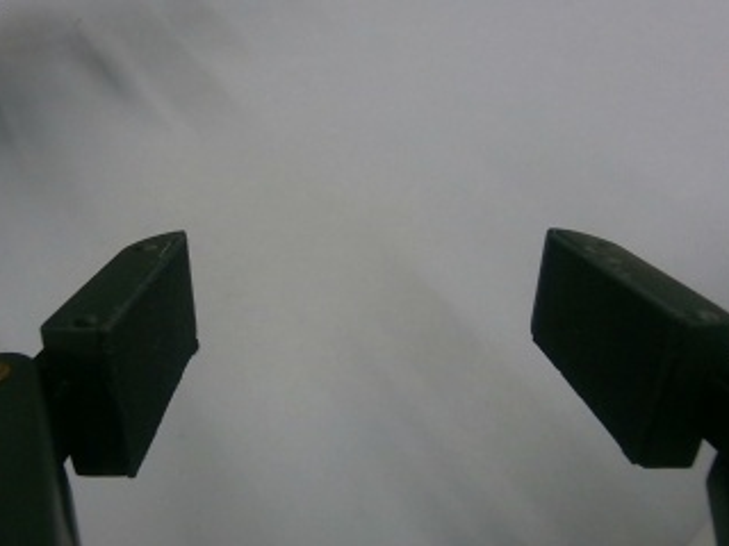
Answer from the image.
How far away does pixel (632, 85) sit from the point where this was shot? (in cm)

~25.0 cm

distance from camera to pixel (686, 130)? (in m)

~0.231 m

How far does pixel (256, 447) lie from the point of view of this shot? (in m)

~0.180 m

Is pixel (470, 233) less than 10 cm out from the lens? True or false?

False

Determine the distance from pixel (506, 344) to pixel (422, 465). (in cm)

~5.4 cm

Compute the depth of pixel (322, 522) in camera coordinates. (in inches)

~6.5 in

